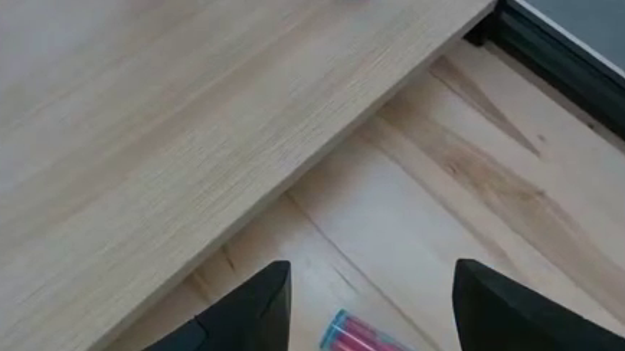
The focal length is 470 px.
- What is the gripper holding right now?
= Nothing
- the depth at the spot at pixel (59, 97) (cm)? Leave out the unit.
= 24.7
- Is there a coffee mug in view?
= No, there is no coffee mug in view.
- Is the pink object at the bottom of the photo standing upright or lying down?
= Lying down
